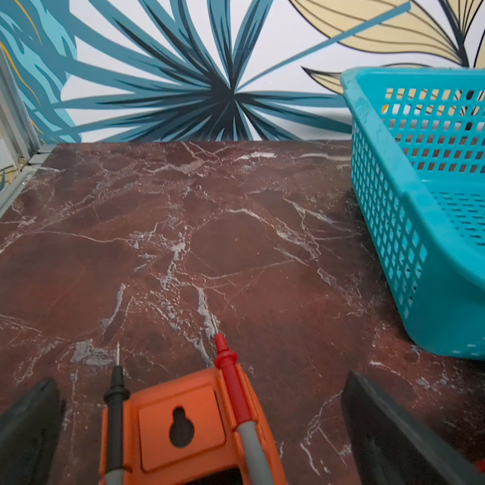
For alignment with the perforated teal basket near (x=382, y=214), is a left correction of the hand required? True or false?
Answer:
False.
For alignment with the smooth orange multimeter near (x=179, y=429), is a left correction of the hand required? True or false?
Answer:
True.
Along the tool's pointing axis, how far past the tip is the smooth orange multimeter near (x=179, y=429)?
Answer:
Around 2.2 cm.
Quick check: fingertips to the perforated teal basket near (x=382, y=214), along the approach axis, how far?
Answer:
Around 14.0 cm.
